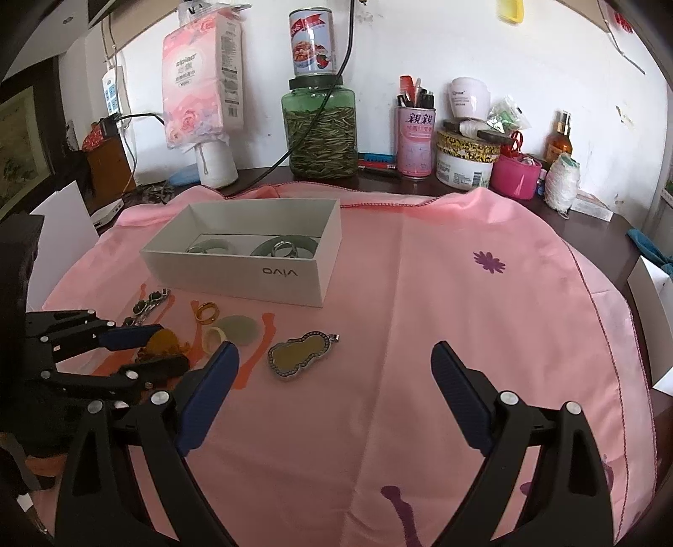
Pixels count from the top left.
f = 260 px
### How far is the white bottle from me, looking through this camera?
39.3 centimeters

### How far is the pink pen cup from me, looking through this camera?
35.1 centimeters

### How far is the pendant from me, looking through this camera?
16.1 centimeters

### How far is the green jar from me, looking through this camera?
34.3 centimeters

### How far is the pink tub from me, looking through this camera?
31.7 centimeters

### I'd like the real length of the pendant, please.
4.3 centimeters

